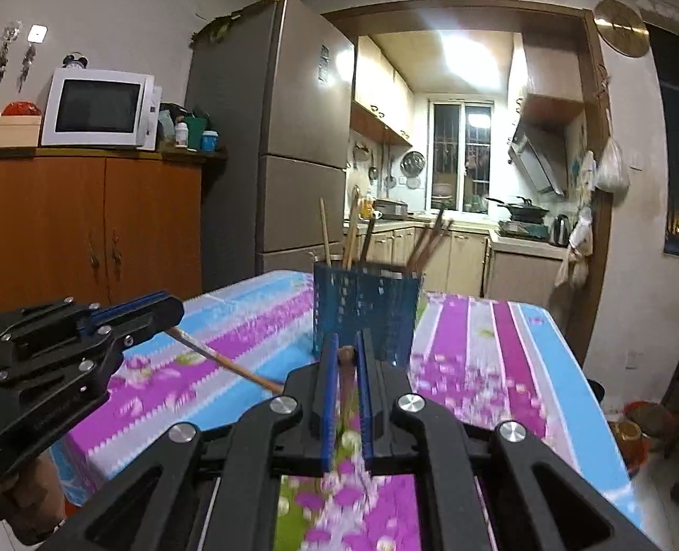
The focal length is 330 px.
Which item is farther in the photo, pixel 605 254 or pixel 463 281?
pixel 463 281

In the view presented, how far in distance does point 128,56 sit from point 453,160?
3.398 metres

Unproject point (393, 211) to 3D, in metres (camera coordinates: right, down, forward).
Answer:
(0.546, -0.642, 3.209)

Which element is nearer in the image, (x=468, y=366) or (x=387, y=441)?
(x=387, y=441)

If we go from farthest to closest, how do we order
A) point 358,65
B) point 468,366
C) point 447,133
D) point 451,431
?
1. point 447,133
2. point 358,65
3. point 468,366
4. point 451,431

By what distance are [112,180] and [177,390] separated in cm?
77.3

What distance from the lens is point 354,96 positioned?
1.980 meters

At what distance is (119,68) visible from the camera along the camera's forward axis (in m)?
0.921

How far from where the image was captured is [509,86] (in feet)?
8.039

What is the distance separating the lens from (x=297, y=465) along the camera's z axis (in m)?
0.067

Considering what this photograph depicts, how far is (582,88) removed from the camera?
3.948 ft

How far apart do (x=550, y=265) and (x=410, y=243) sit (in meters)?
1.746

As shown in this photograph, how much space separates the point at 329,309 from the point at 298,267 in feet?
2.887

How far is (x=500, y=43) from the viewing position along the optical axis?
5.972ft

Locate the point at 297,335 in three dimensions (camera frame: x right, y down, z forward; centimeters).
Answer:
(-7.0, 10.1, 53.8)

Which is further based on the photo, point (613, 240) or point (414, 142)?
point (414, 142)

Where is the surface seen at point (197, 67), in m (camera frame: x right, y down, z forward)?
(-0.684, -0.980, 1.214)

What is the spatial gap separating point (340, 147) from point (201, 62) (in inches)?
31.91

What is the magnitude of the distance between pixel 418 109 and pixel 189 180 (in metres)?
3.200

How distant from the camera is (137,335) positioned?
13.8 centimetres

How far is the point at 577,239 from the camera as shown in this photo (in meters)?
1.268

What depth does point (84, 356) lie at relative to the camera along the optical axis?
0.355 ft

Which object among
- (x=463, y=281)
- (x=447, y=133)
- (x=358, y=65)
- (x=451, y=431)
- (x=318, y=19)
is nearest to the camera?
(x=451, y=431)
